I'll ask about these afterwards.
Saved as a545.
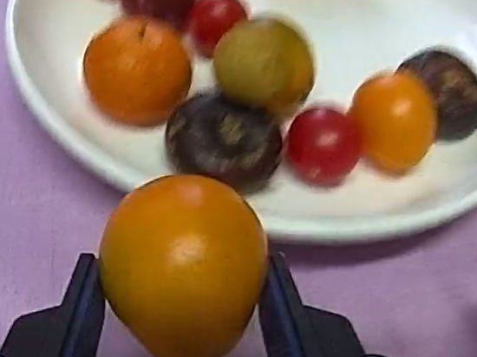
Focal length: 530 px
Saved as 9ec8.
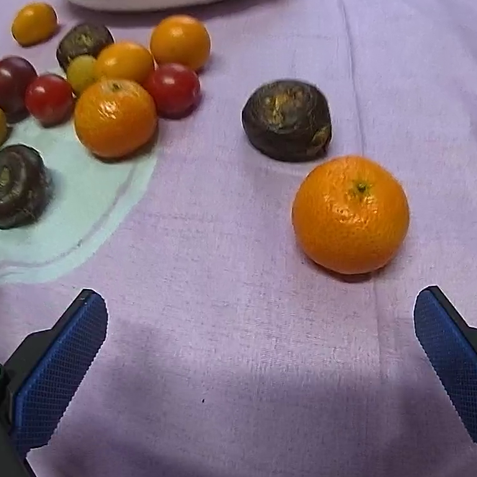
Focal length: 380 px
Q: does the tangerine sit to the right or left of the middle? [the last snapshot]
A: Right
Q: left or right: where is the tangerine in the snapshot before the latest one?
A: Left
